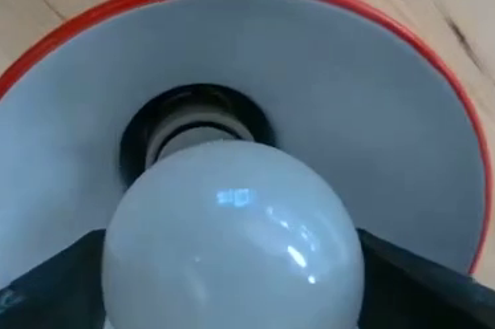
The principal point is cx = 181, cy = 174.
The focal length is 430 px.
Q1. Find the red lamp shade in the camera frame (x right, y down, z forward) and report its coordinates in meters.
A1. [0.058, -0.010, 0.107]

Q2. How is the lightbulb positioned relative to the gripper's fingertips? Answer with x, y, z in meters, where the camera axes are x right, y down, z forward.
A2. [-0.003, 0.000, -0.028]

